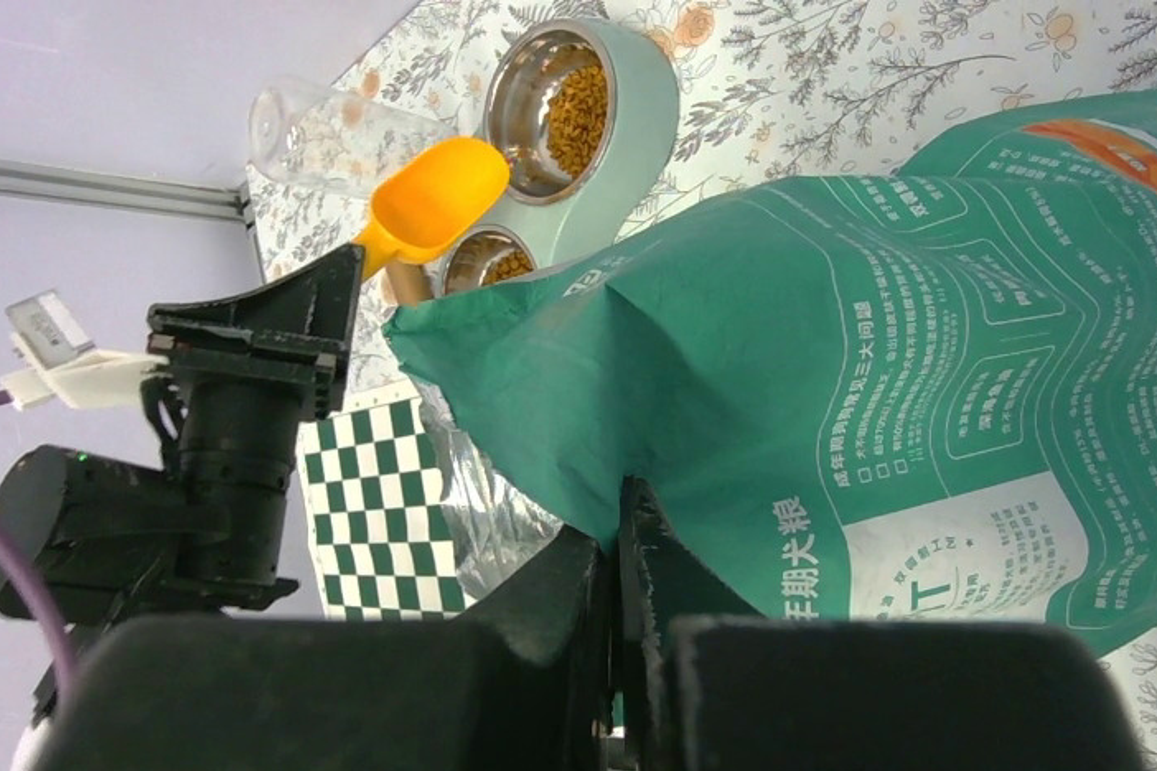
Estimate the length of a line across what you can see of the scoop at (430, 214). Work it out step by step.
Real size: about 5.9 cm
Edges: (384, 182), (460, 235)
Apparent size = sqrt((460 - 384)^2 + (235 - 182)^2) = 93 px
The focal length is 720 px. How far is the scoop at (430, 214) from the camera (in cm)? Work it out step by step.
Depth = focal length * real size / apparent size = 720 * 5.9 / 93 = 45.7 cm
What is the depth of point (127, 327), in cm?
84.2
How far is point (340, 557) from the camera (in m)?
0.839
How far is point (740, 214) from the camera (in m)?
0.164
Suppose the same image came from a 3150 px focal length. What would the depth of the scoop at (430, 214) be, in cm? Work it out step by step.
Depth = focal length * real size / apparent size = 3150 * 5.9 / 93 = 199.8 cm
